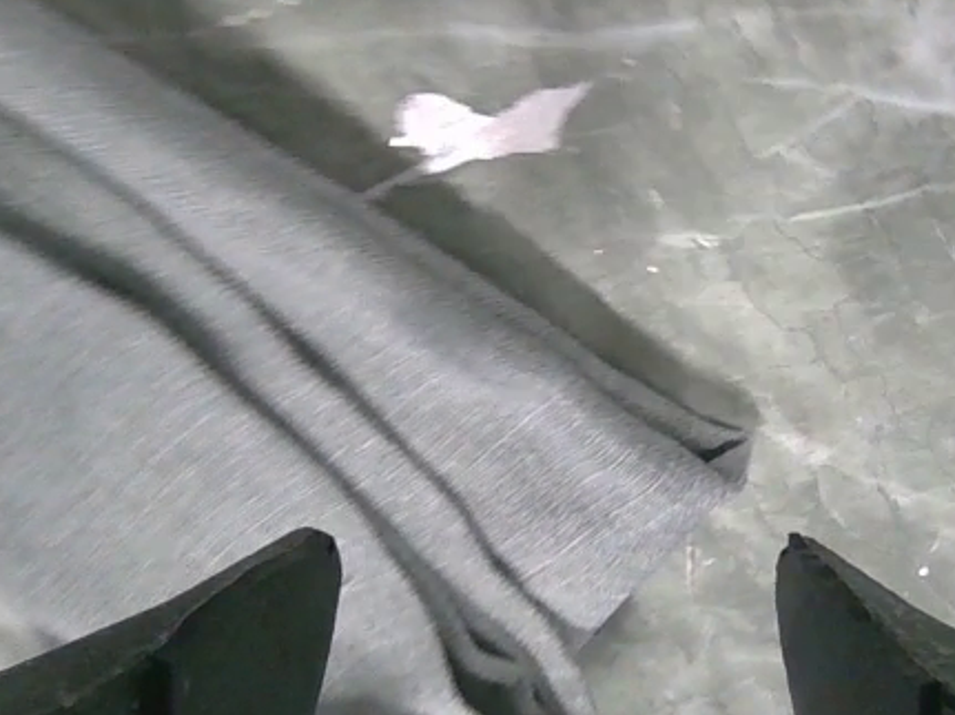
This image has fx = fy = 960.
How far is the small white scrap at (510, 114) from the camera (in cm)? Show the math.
Actual span ≈ 3.5 cm
Edge pixels: (396, 145), (586, 95)
Span in pixels = √((586 - 396)² + (145 - 95)²) = 196 px
Distance from the camera = focal length × actual span / span in pixels = 960 × 3.5 / 196 = 17.1 cm
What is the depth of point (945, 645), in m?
0.097
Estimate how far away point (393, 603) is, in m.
0.216
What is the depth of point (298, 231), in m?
0.167
